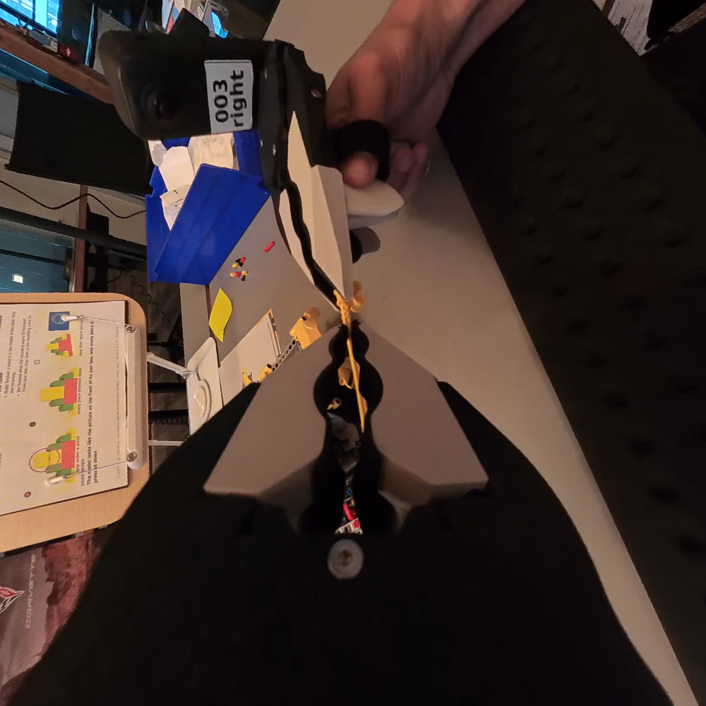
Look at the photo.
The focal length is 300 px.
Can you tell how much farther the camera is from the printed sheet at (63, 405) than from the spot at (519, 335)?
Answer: 8.1 in
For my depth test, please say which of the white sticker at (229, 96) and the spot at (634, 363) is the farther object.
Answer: The white sticker at (229, 96)
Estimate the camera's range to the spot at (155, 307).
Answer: 132.2 in
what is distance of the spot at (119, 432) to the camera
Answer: 16.3 in
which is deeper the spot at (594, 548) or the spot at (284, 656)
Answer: The spot at (594, 548)
